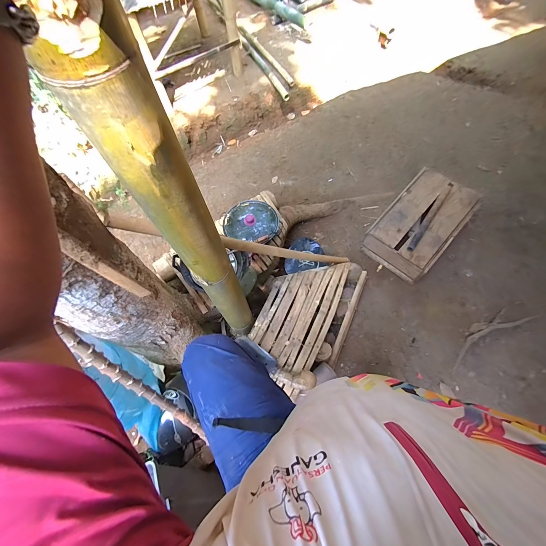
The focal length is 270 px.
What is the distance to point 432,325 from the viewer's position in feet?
4.521

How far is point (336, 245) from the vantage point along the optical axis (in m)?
1.573

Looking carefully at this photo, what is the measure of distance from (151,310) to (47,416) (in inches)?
28.67

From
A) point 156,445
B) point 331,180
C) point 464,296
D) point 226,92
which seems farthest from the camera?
point 226,92

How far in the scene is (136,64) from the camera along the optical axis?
0.290 metres

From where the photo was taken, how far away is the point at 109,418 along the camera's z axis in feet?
0.549

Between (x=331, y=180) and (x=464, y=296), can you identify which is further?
(x=331, y=180)

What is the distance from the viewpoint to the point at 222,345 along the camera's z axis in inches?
22.84

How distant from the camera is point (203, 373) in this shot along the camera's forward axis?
1.783 feet

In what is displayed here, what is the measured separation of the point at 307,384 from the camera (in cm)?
102.2

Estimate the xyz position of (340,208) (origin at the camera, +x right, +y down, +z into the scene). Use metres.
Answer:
(0.418, -0.397, 1.646)

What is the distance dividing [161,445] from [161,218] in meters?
1.133

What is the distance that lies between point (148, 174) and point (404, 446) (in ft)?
1.398

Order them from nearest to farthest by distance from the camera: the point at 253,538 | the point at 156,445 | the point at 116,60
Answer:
the point at 253,538 → the point at 116,60 → the point at 156,445

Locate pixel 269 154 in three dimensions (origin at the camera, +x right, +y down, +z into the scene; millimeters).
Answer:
(-27, -891, 2013)

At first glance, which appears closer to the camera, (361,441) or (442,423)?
(361,441)

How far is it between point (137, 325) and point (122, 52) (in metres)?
0.702

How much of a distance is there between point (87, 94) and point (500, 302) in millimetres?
1746

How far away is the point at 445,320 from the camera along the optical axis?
1.381 m

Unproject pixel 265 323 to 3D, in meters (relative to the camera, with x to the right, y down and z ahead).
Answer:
(-0.033, 0.228, 1.193)

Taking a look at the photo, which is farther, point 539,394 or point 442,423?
point 539,394

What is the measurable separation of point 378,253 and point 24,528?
1.543m

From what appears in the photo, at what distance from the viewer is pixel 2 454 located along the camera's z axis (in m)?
0.115
